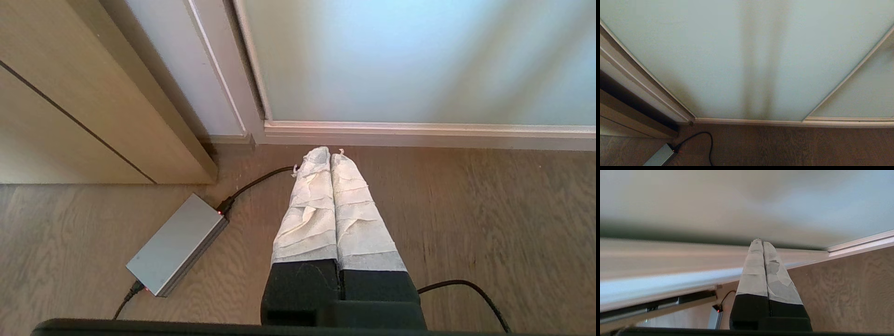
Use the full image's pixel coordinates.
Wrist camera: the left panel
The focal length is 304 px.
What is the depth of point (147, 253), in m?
0.67
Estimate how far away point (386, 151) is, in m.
0.80
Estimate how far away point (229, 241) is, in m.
0.72
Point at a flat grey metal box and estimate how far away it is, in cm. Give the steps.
Position in the image: (176, 245)
Edge pixels: (142, 284), (214, 208)
Size in the image = √((214 - 142)² + (284 - 208)²) = 105 px
True size ≈ 21.5 cm
Distance from the camera = focal length · true size / size in the image = 304 · 21.5 / 105 = 62.2 cm
